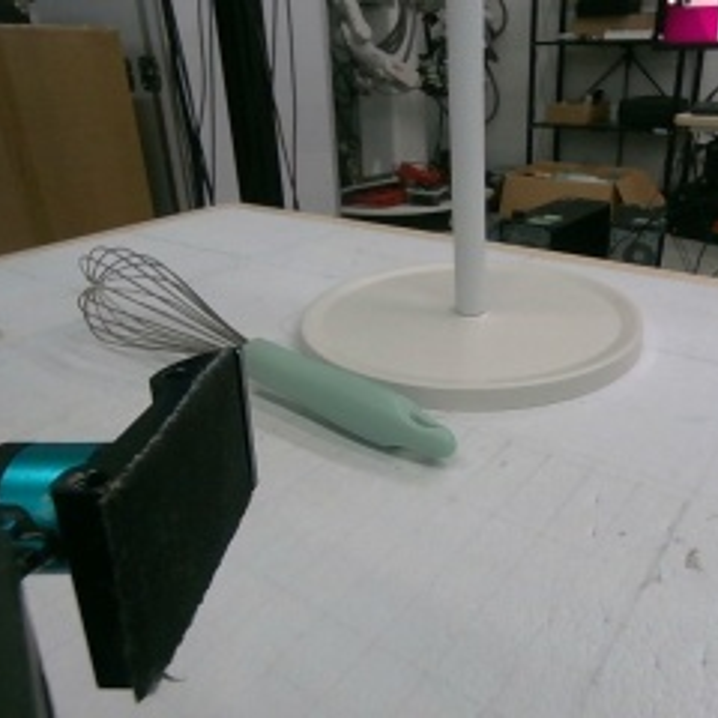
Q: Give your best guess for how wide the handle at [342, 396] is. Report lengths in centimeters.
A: 2.3 cm
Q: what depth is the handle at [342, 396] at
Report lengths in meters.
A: 0.293 m
